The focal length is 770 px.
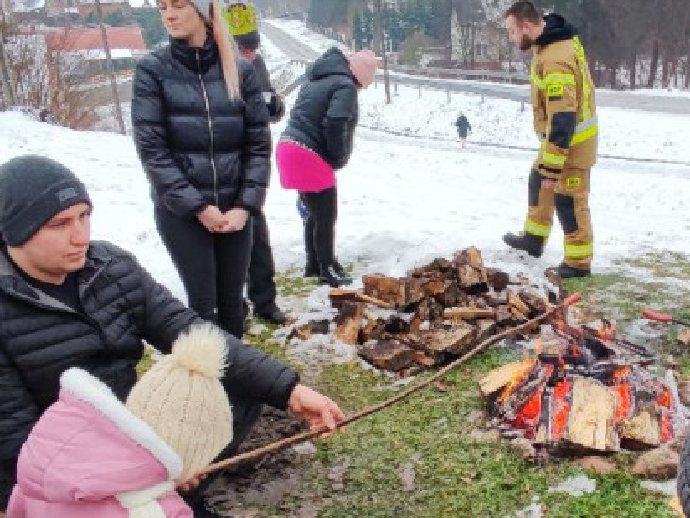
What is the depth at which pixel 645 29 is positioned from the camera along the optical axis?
3097 centimetres

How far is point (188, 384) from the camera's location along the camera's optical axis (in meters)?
2.16

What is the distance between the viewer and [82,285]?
299 cm

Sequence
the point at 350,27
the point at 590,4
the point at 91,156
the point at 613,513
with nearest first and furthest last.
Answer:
the point at 613,513, the point at 91,156, the point at 590,4, the point at 350,27

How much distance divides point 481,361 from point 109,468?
10.8 feet

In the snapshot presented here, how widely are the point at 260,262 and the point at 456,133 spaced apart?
61.8ft

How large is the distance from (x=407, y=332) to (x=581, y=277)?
2.16 m

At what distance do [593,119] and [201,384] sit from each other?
209 inches

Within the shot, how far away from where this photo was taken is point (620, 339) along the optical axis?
16.6 feet

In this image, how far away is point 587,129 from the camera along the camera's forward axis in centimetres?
631

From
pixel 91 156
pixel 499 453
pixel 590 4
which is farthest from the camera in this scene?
pixel 590 4

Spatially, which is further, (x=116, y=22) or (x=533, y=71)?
(x=116, y=22)

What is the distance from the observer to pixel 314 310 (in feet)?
19.5

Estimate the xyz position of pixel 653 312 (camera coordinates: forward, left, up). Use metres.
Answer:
(5.42, -2.28, -0.40)

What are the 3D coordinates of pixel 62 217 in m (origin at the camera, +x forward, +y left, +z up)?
(2.76, 0.91, 0.12)

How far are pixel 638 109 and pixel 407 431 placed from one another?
813 inches

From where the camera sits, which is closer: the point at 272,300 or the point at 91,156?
the point at 272,300

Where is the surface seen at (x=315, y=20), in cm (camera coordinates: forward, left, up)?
(7405, 214, 2138)

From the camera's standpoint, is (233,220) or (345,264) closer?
(233,220)

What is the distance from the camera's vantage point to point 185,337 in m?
2.18

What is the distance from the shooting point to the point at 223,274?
490 cm

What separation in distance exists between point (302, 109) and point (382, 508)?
141 inches

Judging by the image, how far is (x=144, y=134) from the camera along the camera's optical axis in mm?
4559
